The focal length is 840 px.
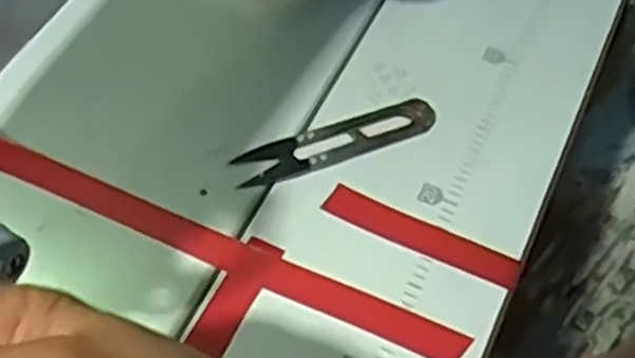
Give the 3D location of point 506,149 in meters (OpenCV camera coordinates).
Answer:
(0.094, -0.014, 0.425)

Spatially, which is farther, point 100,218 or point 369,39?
point 369,39

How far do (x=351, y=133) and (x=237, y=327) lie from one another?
115 mm

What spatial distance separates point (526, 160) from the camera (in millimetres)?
425

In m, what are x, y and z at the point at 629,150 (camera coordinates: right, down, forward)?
(0.302, -0.027, 0.832)

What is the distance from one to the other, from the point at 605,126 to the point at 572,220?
0.334 feet

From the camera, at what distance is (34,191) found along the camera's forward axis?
391mm

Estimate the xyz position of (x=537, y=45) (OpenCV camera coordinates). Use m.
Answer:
(0.118, -0.072, 0.461)

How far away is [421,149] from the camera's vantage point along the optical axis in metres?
0.420

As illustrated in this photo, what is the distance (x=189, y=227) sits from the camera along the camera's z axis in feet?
1.263

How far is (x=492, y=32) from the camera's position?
0.464 meters

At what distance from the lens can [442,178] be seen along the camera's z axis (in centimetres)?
41.3

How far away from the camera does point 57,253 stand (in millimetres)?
376

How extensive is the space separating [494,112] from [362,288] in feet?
0.413

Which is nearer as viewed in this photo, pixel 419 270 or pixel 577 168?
pixel 419 270

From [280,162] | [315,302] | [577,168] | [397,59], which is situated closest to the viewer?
[315,302]

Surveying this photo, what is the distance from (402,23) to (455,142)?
0.260 feet

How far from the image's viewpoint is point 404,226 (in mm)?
397

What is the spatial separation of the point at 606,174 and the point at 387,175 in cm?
48.0

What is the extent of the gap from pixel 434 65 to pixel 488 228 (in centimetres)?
10.0

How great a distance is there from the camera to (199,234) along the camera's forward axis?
384mm

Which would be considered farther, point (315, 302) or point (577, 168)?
point (577, 168)

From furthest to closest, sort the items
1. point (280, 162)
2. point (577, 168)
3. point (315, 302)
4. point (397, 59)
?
point (577, 168) > point (397, 59) > point (280, 162) > point (315, 302)
